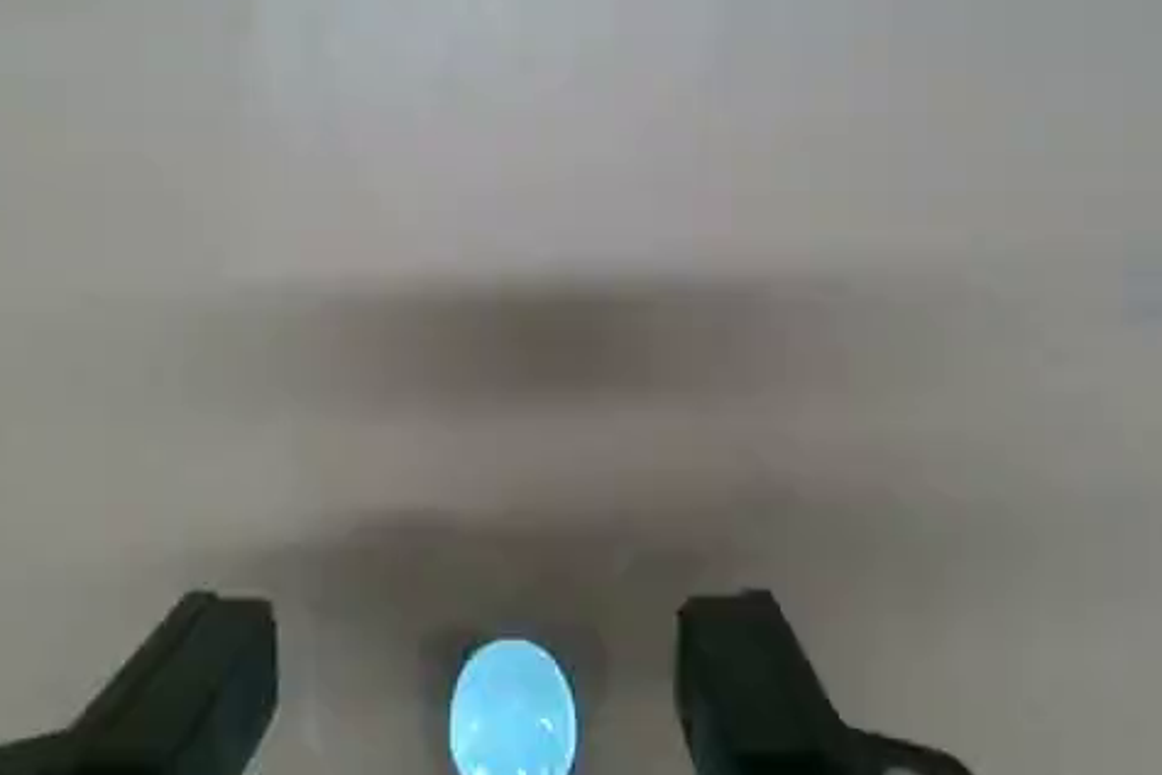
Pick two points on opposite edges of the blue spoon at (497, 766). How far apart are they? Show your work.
Real span ≈ 3.1 cm
Edges: (453, 766), (573, 766)
Span in the image = 573 - 453 = 120 px
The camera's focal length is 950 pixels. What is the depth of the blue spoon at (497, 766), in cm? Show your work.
Distance = focal length · real span / span in the image = 950 · 3.1 / 120 = 24.5 cm
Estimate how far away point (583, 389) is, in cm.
23.6
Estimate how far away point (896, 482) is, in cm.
24.0
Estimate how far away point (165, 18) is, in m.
0.220
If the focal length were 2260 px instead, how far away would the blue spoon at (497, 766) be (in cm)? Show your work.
Distance = focal length · real span / span in the image = 2260 · 3.1 / 120 = 58.4 cm
